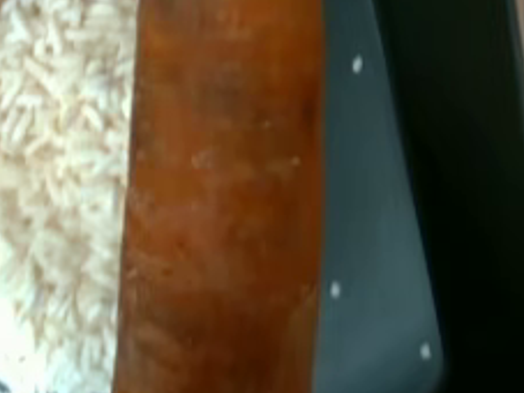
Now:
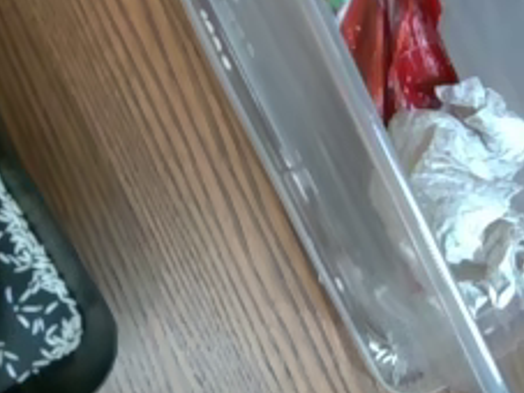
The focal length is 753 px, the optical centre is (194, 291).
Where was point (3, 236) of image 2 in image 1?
[359, 194]
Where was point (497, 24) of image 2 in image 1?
out of view
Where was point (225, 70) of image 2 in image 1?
out of view
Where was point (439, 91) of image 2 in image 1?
out of view
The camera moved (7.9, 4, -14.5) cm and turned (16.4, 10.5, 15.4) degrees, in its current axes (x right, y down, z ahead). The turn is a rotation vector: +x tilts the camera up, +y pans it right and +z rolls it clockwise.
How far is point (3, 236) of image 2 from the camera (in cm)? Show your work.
In image 1: (359, 194)
Lens distortion: small
Without the rotation = (359, 194) rotated by (-16.4, -10.5, -15.4) degrees = (217, 388)
Shift in x = 217 - 3 = 214 px
Pixels from centre = 217 - 194 = 23 px
Depth = (focal length * move right - pixels from centre * move ahead) / shift = (753 * 7.9 - 23 * (-14.5)) / 214 = (5948.7 - (-333.5)) / 214 = 6282.2 / 214 = 29.4 cm
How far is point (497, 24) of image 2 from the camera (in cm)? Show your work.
In image 1: out of view, so can't triangulate
Estimated depth ≈ 32.9 cm
